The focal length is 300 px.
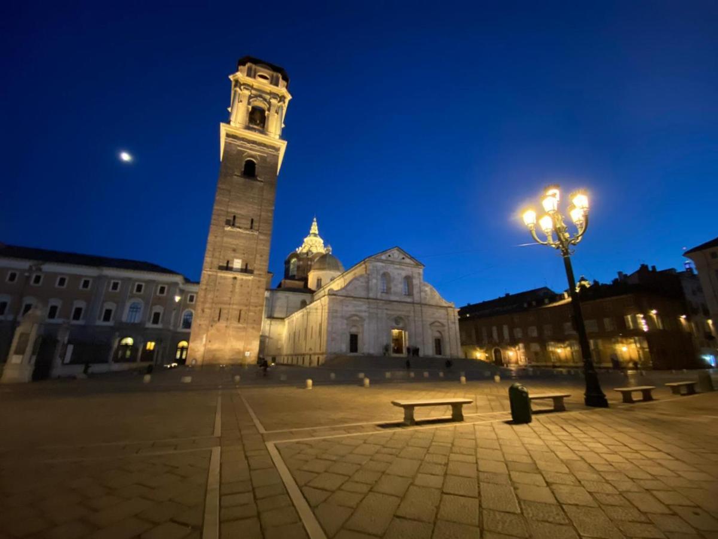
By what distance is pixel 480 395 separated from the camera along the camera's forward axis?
38.0ft

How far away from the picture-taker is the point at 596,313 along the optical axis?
34.7 meters

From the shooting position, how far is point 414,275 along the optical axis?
39.0m

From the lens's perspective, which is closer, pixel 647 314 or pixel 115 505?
pixel 115 505

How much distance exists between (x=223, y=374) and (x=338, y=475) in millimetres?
22377

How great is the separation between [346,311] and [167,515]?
103 ft

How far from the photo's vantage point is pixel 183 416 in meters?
7.36

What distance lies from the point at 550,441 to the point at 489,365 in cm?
2921

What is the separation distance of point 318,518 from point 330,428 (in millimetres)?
3740

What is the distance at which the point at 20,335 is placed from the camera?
703 inches

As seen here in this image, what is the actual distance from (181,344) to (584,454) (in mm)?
44488

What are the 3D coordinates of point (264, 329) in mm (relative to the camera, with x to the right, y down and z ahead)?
(-15400, 9668, 49062)

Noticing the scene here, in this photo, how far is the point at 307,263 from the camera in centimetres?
6419

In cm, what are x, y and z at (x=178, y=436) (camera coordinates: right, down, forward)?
(-327, 303, 547)

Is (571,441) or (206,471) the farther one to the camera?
(571,441)

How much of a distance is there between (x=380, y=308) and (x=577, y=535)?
33.4 m

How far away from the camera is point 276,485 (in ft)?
11.2

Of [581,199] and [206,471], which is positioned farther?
[581,199]

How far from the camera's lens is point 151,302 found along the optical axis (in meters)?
38.4

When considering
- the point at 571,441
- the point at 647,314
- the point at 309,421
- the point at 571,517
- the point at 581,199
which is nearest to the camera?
the point at 571,517

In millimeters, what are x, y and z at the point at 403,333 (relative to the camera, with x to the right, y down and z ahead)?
(5357, 7731, 36312)

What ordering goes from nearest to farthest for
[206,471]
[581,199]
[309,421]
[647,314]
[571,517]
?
1. [571,517]
2. [206,471]
3. [309,421]
4. [581,199]
5. [647,314]

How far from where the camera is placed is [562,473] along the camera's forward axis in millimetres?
3740
